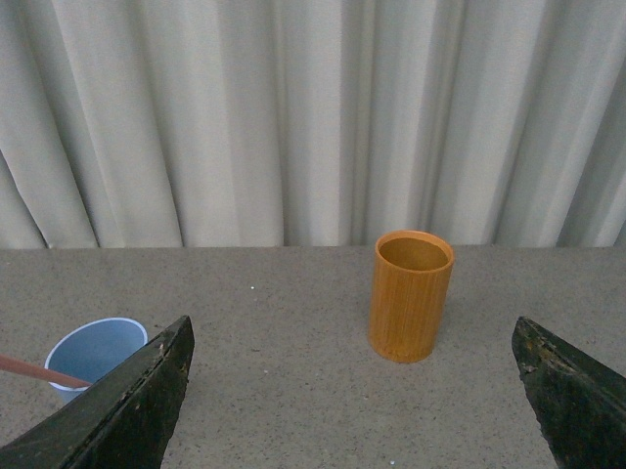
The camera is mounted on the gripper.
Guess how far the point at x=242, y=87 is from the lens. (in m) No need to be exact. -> 0.52 meters
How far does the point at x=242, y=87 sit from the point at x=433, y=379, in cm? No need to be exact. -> 43 centimeters
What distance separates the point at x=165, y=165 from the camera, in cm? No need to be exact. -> 61 centimeters
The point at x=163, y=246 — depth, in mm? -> 650 millimeters
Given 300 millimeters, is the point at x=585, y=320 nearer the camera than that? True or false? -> false
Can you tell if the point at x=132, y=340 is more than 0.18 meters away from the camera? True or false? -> true
